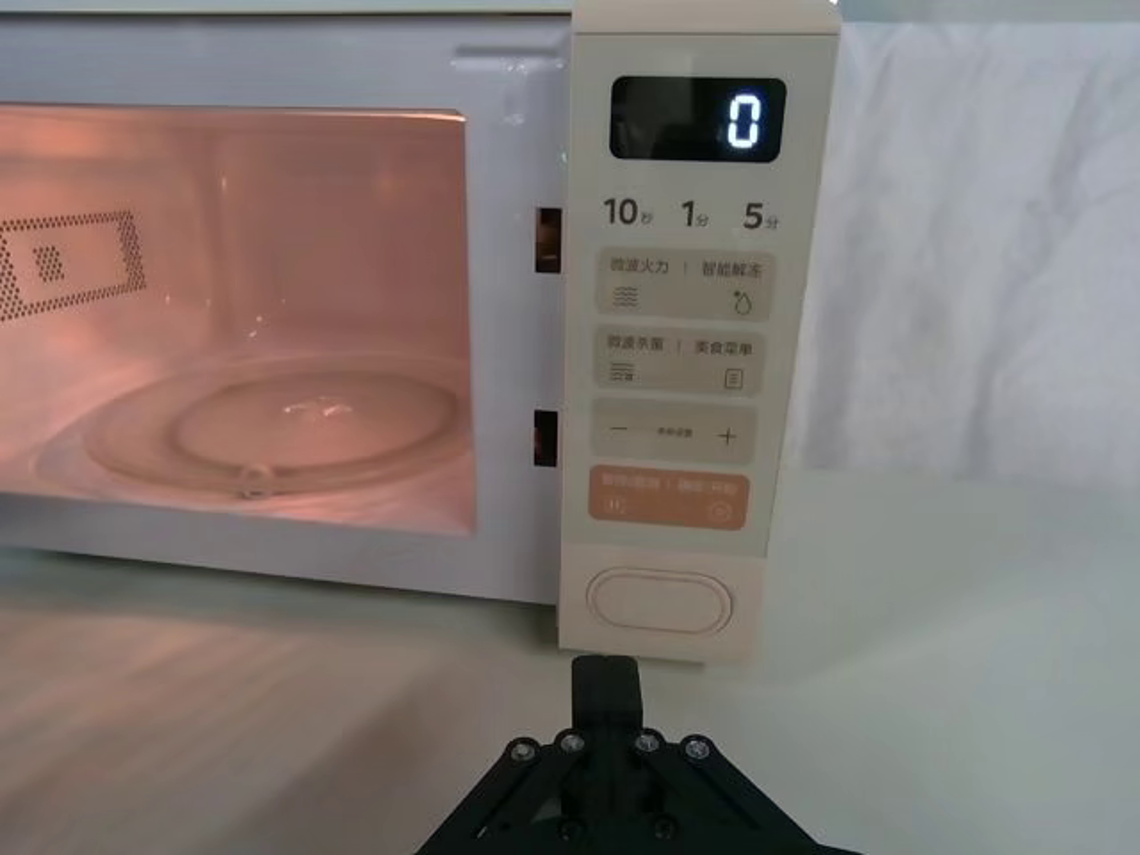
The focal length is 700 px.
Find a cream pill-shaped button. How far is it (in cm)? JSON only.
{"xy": [631, 597], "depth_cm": 28.2}
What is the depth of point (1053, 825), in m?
0.241
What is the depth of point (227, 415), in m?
0.434
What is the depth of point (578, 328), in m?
0.245
